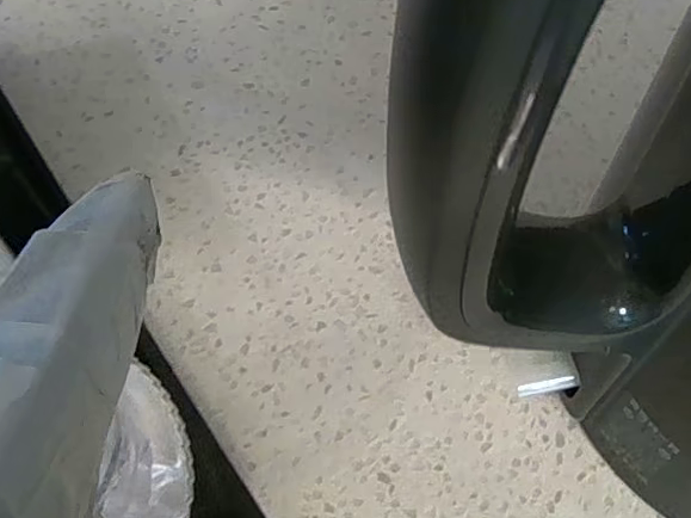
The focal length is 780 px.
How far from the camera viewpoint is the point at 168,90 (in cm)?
31.1

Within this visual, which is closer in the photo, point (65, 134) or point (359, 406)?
point (359, 406)

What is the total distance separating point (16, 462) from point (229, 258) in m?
0.187

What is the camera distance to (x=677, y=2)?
13.15 inches

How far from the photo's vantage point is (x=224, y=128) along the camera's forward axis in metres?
0.301

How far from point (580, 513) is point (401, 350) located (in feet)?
0.241

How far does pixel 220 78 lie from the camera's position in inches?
12.33

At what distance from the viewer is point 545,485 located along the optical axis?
0.232 meters

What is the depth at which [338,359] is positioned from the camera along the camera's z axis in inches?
9.95

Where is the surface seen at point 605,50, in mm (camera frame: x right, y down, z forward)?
(110, -88, 319)

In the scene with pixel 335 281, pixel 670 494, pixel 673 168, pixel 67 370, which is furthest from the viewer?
pixel 335 281

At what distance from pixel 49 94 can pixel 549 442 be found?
231 millimetres

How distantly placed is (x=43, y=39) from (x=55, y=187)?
0.307ft

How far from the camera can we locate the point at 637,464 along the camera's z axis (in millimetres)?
217

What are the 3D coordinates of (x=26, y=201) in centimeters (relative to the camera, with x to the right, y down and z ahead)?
(-9.2, -1.7, 22.5)

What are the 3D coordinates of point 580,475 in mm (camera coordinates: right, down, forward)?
(71, 66, 233)

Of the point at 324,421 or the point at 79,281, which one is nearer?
the point at 79,281

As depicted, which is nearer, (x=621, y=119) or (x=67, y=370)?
(x=67, y=370)

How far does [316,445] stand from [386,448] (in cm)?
2.1

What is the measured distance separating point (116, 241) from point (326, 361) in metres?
0.141

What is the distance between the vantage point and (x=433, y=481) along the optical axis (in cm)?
23.3

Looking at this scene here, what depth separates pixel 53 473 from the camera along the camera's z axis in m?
0.094

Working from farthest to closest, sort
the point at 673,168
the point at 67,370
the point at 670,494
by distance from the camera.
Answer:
1. the point at 670,494
2. the point at 673,168
3. the point at 67,370
